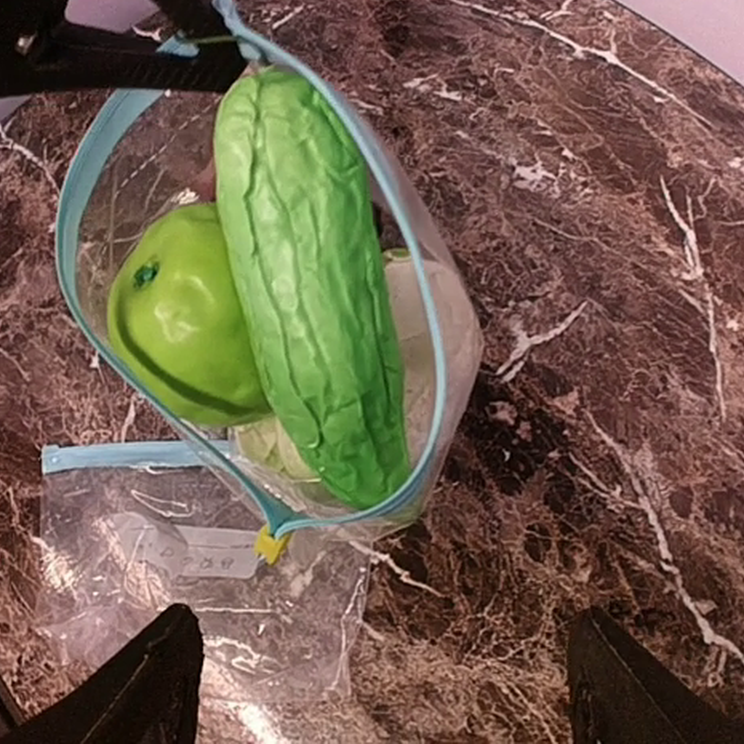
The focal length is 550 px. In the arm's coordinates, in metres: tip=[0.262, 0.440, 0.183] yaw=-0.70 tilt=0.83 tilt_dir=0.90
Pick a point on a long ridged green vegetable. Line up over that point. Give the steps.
Long ridged green vegetable: at (311, 280)
Going straight down, the gripper lands at: (397, 596)
Gap right in the image ≈ -0.017 m
Gap up in the image ≈ 0.080 m
Image right, in the arm's axes = (cos(yaw), sin(yaw)) = (cos(-0.70), sin(-0.70)) = (0.765, -0.644)
Image up, in the arm's axes = (-sin(yaw), cos(yaw)) = (0.644, 0.765)
Move = gap right * image right + gap up * image up = -0.017 * (0.765, -0.644) + 0.080 * (0.644, 0.765) = (0.039, 0.072) m
New position = tip + move = (0.262, 0.440) + (0.039, 0.072) = (0.301, 0.512) m
Distance to move = sqrt(0.039^2 + 0.072^2) = 0.082 m
Already lined up (within 0.02 m)? 0.082 >= 0.02, so no
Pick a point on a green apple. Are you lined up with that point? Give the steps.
Green apple: at (180, 320)
Going straight down, the gripper lands at: (397, 596)
Gap right in the image ≈ -0.061 m
Gap up in the image ≈ 0.082 m
Image right, in the arm's axes = (cos(yaw), sin(yaw)) = (cos(-0.70), sin(-0.70)) = (0.765, -0.644)
Image up, in the arm's axes = (-sin(yaw), cos(yaw)) = (0.644, 0.765)
Move = gap right * image right + gap up * image up = -0.061 * (0.765, -0.644) + 0.082 * (0.644, 0.765) = (0.006, 0.102) m
New position = tip + move = (0.262, 0.440) + (0.006, 0.102) = (0.268, 0.542) m
Distance to move = sqrt(0.006^2 + 0.102^2) = 0.102 m
Lined up (within 0.02 m)? 0.102 >= 0.02, so no
